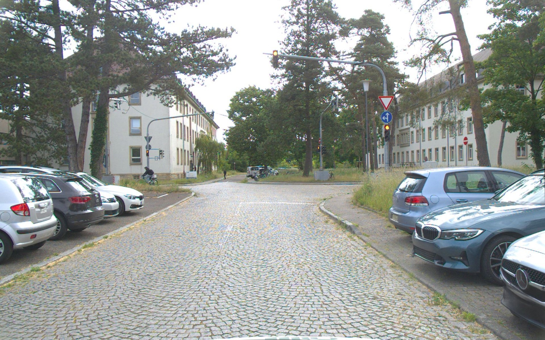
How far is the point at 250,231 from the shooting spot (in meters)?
11.1

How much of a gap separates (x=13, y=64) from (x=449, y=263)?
951 inches

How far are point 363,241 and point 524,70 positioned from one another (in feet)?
91.8

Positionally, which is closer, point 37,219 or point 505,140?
point 37,219

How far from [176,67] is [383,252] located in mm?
19377

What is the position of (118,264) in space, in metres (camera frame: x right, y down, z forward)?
(-2.61, 1.53, 7.53)

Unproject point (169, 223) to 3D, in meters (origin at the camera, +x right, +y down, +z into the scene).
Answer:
(-3.14, 1.57, 13.42)

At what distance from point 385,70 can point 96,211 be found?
38.0m

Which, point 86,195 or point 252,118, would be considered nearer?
point 86,195

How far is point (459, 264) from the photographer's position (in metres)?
6.08

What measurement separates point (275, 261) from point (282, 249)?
1.14m

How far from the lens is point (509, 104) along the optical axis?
104ft

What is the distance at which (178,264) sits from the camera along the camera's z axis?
739cm

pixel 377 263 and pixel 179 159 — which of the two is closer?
pixel 377 263

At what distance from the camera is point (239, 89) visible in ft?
221

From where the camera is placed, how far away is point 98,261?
313 inches

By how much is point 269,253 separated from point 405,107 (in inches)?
801

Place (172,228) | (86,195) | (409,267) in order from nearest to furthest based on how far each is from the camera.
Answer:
1. (409,267)
2. (86,195)
3. (172,228)

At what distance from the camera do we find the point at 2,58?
2457 cm

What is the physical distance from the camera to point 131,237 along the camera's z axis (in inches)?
424

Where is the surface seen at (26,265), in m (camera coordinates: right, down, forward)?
(-4.29, 1.61, 7.85)

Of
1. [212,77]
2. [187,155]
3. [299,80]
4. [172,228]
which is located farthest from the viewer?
[187,155]

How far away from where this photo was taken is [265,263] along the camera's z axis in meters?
7.36
